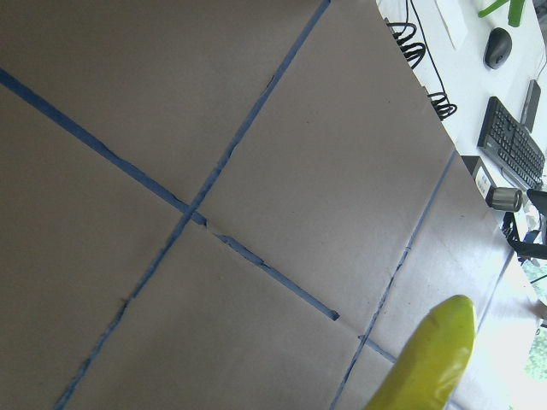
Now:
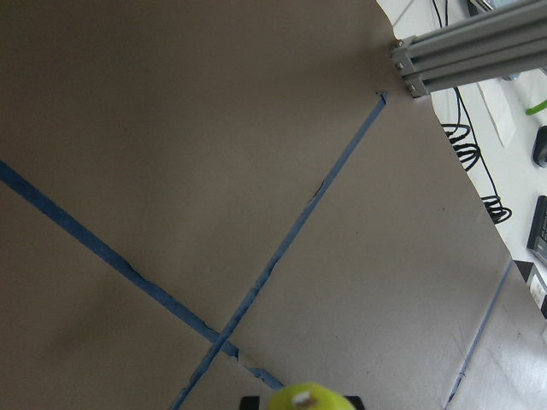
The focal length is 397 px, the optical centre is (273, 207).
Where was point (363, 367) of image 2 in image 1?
[318, 239]
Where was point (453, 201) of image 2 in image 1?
[398, 94]
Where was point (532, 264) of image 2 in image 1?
[478, 157]
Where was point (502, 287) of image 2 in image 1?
[445, 175]
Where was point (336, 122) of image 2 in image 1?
[281, 17]
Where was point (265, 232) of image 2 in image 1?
[222, 119]
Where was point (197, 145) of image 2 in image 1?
[152, 38]
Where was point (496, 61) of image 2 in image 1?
out of view
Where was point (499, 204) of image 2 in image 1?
[447, 101]
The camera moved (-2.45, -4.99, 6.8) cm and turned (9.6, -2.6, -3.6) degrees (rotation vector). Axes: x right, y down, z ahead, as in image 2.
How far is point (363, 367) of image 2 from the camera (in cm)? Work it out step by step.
Match in image 1: (318, 239)
Lens distortion: small
Corrected for the turn = (318, 239) rotated by (-9.6, 2.6, 3.6) degrees = (334, 311)
Shift in y = 311 − 367 = -56 px
Pixels from centre = 311 − 207 = 104 px
Depth = (focal length × move down − pixels from centre × move ahead) ÷ shift = (397 × (-4.99) − 104 × 6.8) ÷ (-56) = (-1981.03 − 707.2) ÷ (-56) = -2688.23 ÷ (-56) = 48.0 cm
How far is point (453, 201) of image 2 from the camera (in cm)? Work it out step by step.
Match in image 1: (398, 94)
Lens distortion: small
Corrected for the turn = (398, 94) rotated by (-9.6, 2.6, 3.6) degrees = (419, 170)
Shift in x = 419 − 453 = -34 px
Pixels from centre = 419 − 273 = 146 px
Depth = (focal length × move right − pixels from centre × move ahead) ÷ shift = (397 × (-2.45) − 146 × 6.8) ÷ (-34) = (-972.65 − 992.8) ÷ (-34) = -1965.45 ÷ (-34) = 57.8 cm
